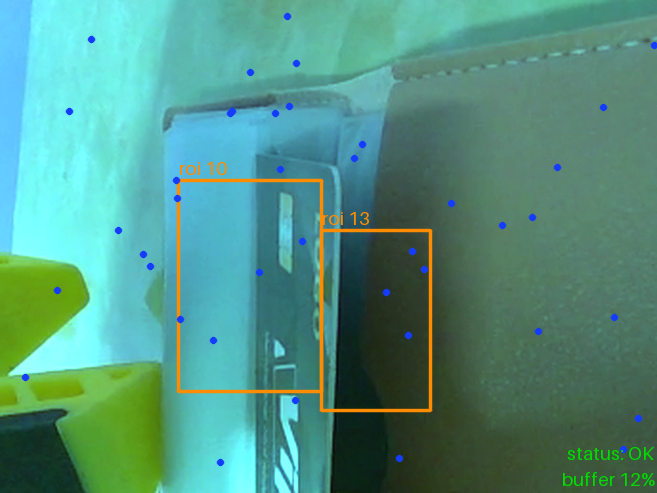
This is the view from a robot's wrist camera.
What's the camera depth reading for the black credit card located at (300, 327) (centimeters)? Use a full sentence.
The depth of the black credit card located at (300, 327) is 11.1 cm.
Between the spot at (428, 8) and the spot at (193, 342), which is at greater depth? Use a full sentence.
Ranking the spot at (428, 8) and the spot at (193, 342) by depth, the farther comes out as the spot at (193, 342).
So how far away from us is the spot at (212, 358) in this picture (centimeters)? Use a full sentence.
The distance between the lens and the spot at (212, 358) is 13.9 cm.
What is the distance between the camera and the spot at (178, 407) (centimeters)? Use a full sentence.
The camera is separated from the spot at (178, 407) by 15.2 cm.
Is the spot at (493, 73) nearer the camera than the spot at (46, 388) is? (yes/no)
Yes
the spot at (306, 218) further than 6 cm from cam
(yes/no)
Yes
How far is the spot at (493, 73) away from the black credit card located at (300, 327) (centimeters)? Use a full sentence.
The distance from the spot at (493, 73) to the black credit card located at (300, 327) is 4.5 cm.
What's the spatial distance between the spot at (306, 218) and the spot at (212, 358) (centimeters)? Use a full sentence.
Measured point to point, the spot at (306, 218) and the spot at (212, 358) are 4.4 cm apart.
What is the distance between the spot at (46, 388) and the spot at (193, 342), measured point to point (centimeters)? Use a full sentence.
The segment joining the spot at (46, 388) and the spot at (193, 342) has a length of 3.3 cm.
